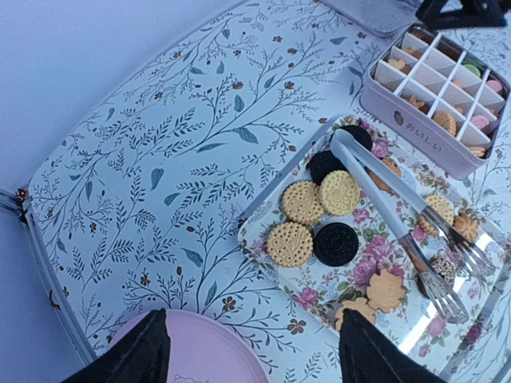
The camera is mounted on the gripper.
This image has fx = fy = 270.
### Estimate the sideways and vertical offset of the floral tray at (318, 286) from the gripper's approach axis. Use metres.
Right 0.07 metres / down 0.12 metres.

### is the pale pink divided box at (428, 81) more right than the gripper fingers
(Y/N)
Y.

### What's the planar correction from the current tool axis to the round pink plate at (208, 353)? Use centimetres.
Left 5 centimetres / down 18 centimetres.

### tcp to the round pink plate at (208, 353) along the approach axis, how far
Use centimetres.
9 centimetres.

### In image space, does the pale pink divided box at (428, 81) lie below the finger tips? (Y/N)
N.

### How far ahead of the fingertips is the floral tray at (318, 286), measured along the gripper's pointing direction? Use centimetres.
13 centimetres.

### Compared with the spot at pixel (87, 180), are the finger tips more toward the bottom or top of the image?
Bottom.

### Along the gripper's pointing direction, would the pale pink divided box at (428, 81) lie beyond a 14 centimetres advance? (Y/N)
Y.

